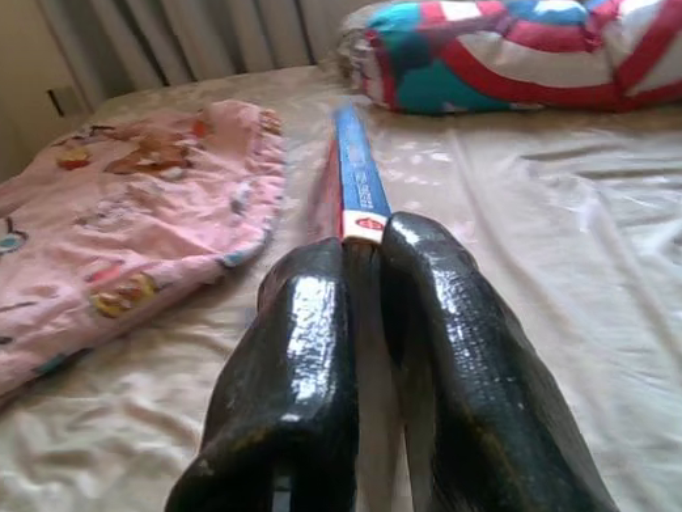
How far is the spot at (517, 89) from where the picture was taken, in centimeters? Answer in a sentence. In camera coordinates, the spot at (517, 89) has a depth of 87.2 centimeters.
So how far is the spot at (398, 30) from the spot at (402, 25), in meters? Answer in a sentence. In the real scene, the spot at (398, 30) and the spot at (402, 25) are separated by 0.012 meters, point to point.
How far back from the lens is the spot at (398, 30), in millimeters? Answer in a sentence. From the viewpoint of this photo, the spot at (398, 30) is 924 millimeters away.
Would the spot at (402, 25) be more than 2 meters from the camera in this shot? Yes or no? No.
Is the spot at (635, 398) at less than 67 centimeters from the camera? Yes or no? Yes.
